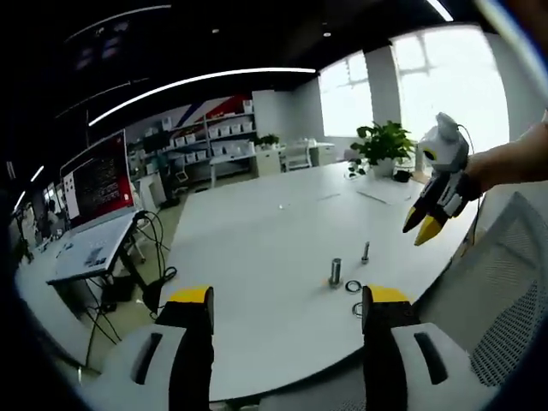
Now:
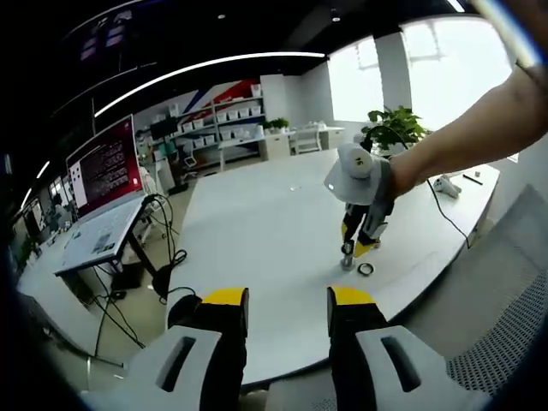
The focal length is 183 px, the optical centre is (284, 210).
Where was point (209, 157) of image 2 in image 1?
[200, 173]
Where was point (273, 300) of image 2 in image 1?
[263, 317]
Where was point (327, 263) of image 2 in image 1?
[316, 280]
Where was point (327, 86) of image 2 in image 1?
[318, 101]
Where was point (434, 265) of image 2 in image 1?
[424, 277]
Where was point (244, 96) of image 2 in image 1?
[236, 112]
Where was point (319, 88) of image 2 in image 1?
[310, 104]
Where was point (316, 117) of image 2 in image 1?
[306, 133]
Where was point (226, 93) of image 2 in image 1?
[218, 109]
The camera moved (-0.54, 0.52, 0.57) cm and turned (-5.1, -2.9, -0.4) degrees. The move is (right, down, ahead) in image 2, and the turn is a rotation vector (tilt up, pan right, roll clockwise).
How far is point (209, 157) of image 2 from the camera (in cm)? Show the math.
In image 1: (200, 173)
Lens distortion: too large to triangulate
Depth by eye ≈ 460.4 cm
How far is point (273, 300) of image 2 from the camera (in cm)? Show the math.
In image 1: (263, 317)
Lens distortion: too large to triangulate
Depth by eye ≈ 30.2 cm
